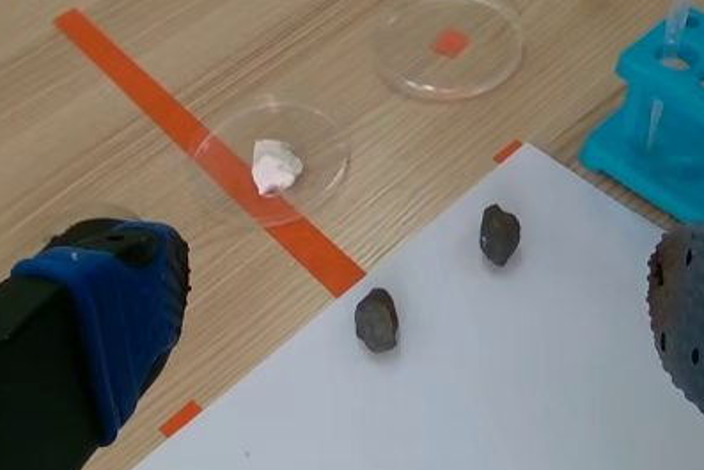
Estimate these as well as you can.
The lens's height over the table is 292 millimeters.
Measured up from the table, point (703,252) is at 202 millimeters.
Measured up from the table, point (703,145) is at 16 millimeters.
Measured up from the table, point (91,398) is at 207 millimeters.
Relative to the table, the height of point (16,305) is 226 millimeters.
